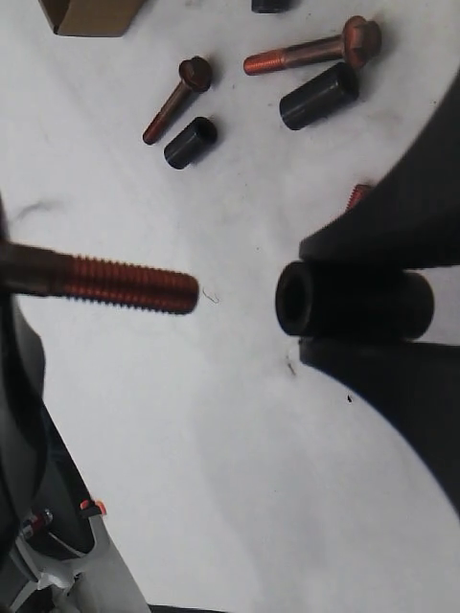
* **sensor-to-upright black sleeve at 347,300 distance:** 4.0 inches
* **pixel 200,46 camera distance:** 10.9 inches
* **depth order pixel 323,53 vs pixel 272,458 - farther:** pixel 272,458
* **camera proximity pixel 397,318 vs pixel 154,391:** pixel 397,318
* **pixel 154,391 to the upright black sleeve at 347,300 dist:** 13.4 inches
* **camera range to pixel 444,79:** 7.7 inches
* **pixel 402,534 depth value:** 10.9 inches
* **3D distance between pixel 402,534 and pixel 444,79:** 9.6 inches
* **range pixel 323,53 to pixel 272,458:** 10.1 inches
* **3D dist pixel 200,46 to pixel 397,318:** 9.3 inches
